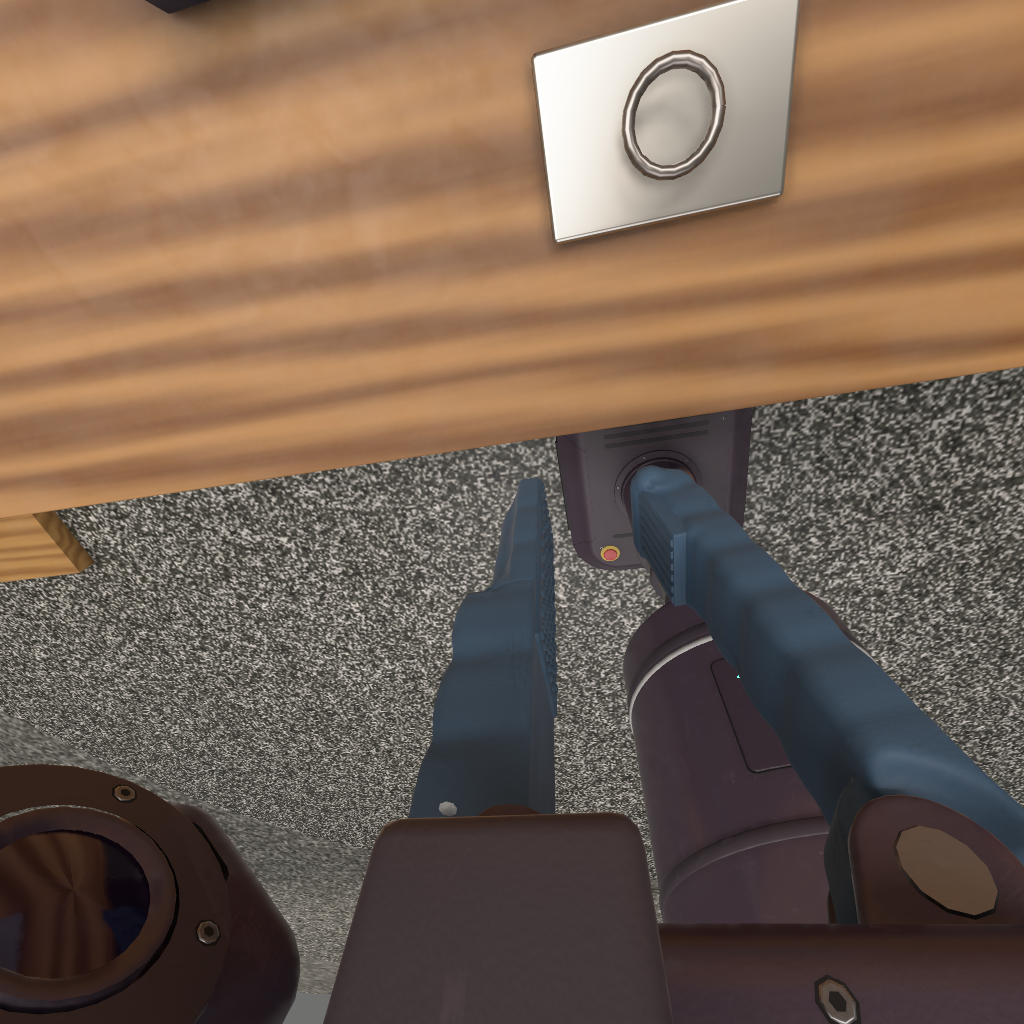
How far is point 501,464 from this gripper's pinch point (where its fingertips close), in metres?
1.090

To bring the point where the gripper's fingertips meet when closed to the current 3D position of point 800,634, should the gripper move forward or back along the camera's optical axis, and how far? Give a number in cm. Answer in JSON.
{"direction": "back", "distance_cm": 9.9}

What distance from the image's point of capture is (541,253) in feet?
0.869

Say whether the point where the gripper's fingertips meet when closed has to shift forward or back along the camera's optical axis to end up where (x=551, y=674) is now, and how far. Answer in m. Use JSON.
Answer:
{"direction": "back", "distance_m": 0.074}

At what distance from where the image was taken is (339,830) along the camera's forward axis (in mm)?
2454

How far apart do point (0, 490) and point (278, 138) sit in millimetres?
373

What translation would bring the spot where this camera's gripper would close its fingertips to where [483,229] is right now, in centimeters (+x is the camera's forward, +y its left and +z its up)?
(5.8, 3.3, 16.0)

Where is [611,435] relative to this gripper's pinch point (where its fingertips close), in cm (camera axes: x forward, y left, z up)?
(80.5, -20.1, 16.7)

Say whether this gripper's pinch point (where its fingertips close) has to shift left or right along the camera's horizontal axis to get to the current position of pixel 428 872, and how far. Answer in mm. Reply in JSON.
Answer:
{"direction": "left", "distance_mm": 26}

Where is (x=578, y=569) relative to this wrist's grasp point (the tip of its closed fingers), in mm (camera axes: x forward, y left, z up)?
(1249, -193, -181)

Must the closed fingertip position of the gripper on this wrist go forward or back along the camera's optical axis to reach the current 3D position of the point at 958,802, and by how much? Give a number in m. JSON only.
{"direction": "back", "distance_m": 0.128}

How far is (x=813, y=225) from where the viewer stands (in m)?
0.249

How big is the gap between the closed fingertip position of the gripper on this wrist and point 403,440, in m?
0.167

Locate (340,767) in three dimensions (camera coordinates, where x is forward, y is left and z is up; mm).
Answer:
(2138, 795, -1184)

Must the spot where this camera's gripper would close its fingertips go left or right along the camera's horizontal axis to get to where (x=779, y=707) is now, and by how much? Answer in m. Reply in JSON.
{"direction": "right", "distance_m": 0.048}

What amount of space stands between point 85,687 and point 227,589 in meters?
1.013

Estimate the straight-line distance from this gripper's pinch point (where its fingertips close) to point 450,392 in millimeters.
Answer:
146

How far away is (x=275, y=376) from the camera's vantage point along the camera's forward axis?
0.314 m

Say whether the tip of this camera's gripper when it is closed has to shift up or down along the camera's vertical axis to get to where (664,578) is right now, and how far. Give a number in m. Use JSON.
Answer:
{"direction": "down", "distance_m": 0.024}

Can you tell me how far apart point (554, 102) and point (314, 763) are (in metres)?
2.527
